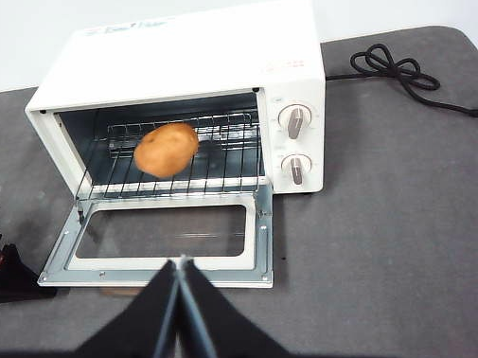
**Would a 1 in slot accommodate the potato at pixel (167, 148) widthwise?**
no

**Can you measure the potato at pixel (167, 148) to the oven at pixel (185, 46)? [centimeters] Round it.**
Looks like 14 cm.

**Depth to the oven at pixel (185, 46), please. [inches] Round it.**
Depth: 22 in.

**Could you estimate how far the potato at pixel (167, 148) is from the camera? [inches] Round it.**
The depth is 21 in.

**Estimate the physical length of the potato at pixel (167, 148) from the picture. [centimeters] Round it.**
I make the potato at pixel (167, 148) about 9 cm.

